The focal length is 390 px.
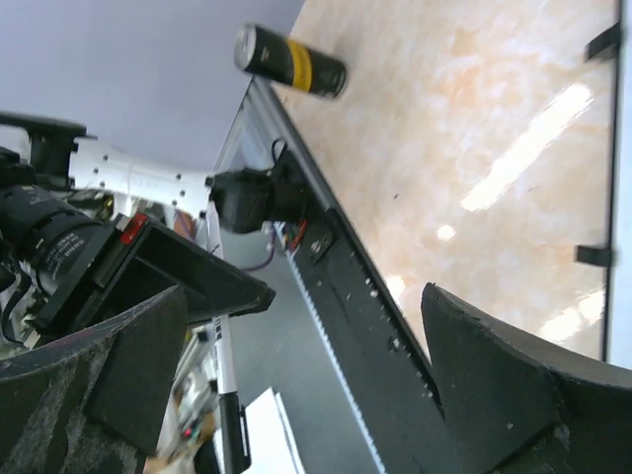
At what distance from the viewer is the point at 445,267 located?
1.316ft

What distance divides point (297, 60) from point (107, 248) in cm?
35.0

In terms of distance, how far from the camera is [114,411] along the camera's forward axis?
3.49 inches

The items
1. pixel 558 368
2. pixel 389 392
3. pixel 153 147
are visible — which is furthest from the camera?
pixel 153 147

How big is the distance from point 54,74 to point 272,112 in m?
0.348

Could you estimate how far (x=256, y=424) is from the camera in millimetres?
686

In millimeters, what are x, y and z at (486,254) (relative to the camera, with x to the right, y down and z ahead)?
(162, 13, 366)

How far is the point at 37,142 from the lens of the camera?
1.601 feet

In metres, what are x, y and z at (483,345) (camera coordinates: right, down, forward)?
(0.042, 0.026, 0.097)

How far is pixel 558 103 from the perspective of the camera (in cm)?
31.6

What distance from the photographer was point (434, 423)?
404 mm

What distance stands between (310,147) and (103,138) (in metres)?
0.413

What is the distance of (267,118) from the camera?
70.2 centimetres

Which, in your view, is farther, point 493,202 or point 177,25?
point 177,25

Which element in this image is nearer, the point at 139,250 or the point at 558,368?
the point at 558,368

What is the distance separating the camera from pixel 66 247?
0.791 feet

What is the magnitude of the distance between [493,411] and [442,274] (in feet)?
1.067

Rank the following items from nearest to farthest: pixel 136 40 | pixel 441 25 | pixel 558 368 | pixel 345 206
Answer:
pixel 558 368, pixel 441 25, pixel 345 206, pixel 136 40

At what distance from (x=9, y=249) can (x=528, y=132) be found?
16.15 inches

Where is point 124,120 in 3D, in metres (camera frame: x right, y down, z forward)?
(-0.355, -0.222, 0.713)

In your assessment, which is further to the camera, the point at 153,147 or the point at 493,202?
the point at 153,147

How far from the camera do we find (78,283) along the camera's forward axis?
0.219m

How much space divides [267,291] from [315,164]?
15.39 inches
